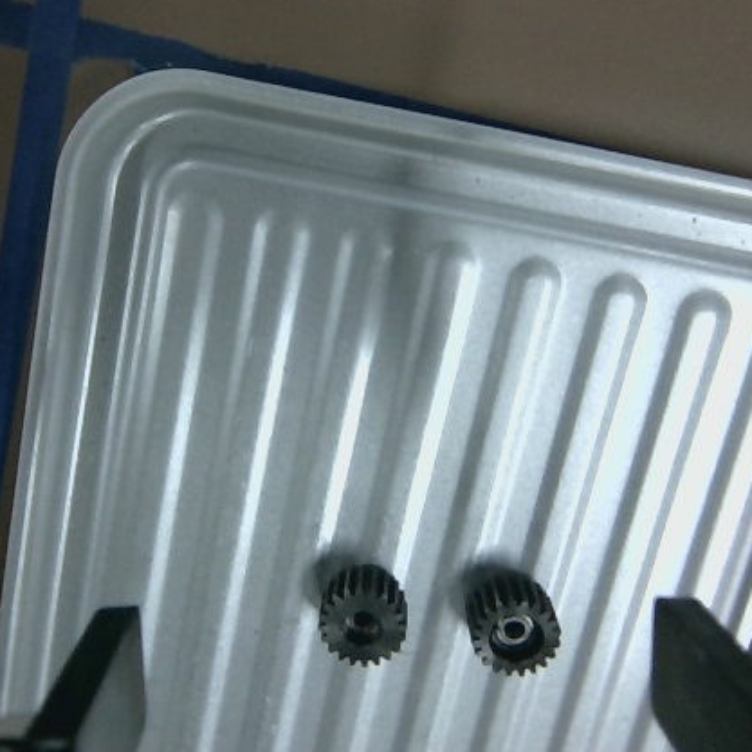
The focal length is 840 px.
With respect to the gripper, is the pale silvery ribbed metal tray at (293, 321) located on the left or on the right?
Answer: Left
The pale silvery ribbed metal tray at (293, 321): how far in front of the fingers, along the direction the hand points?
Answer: Approximately 0.045 m
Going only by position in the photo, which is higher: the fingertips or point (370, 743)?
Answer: The fingertips
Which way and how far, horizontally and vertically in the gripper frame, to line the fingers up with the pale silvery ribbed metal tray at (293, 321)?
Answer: 0.021 m left; 0.052 m up
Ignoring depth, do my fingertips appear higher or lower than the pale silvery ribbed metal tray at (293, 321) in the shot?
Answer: Lower
